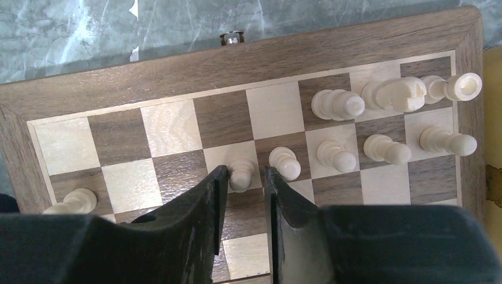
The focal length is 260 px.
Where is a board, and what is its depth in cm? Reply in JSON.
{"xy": [171, 127], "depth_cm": 14.9}
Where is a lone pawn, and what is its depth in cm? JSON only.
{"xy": [74, 201], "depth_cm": 14.2}
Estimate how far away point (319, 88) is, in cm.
15.0
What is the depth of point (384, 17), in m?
0.17
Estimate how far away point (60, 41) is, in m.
0.16
